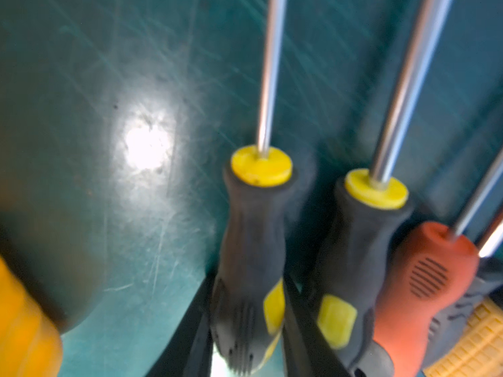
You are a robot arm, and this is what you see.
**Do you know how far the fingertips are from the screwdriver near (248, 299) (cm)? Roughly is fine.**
3 cm

